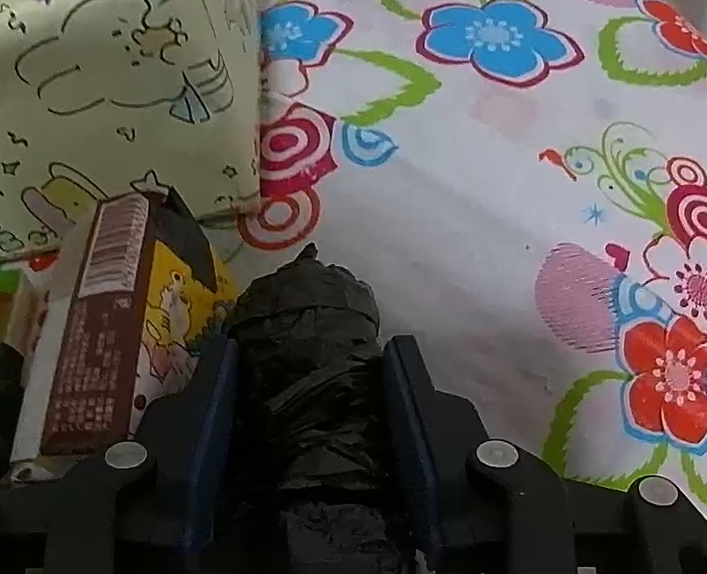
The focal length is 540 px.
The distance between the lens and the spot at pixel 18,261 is 7.3 in.
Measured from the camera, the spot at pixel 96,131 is 5.7 in away.
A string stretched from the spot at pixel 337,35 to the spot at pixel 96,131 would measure 5.9 in.
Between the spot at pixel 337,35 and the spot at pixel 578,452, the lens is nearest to the spot at pixel 578,452.
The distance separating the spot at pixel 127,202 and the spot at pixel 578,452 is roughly 5.2 in.
